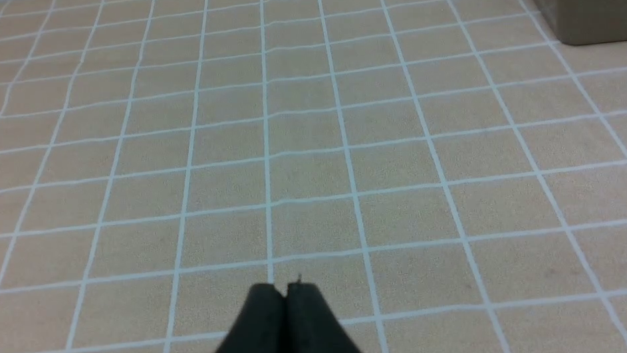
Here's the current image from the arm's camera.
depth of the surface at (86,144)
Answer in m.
0.381 m
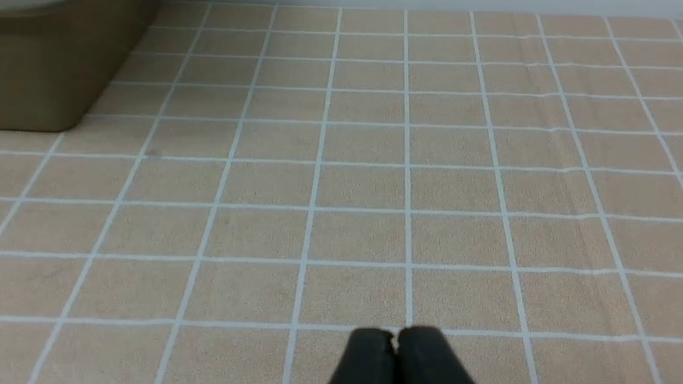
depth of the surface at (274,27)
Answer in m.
0.561 m
